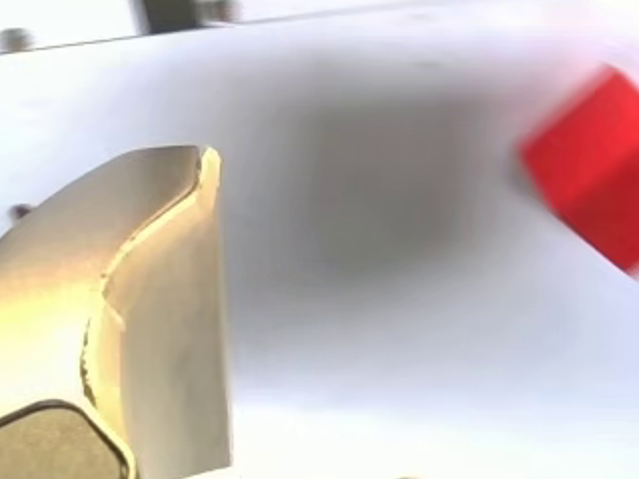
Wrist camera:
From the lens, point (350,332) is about 32 cm away.
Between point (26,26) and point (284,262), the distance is 13 cm.
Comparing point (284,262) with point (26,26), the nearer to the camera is point (26,26).
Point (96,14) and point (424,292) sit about 16 cm from each other.
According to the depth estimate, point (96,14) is 23 cm from the camera.
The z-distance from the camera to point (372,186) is 28 cm.
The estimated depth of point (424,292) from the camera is 31 cm.
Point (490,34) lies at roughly 25 cm from the camera.
